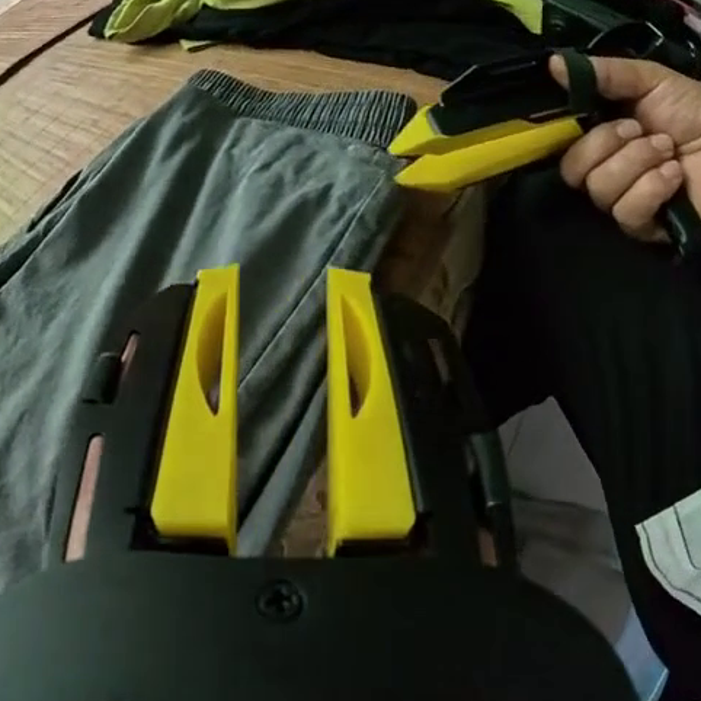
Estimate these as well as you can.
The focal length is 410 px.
Ranking the spot at pixel (285, 115) and the spot at pixel (15, 10) by depth, the farther comes out as the spot at pixel (15, 10).
Measured from the camera, the farther of the spot at pixel (345, 185) and the spot at pixel (434, 16) is the spot at pixel (434, 16).
Comparing the spot at pixel (47, 304) with the spot at pixel (582, 224), the nearer to the camera is the spot at pixel (47, 304).
As the crow flies, the spot at pixel (134, 165) to the spot at pixel (47, 304) is 5.7 inches.
The vector from the spot at pixel (345, 185) to the spot at pixel (434, 16) has a length of 14.3 inches.
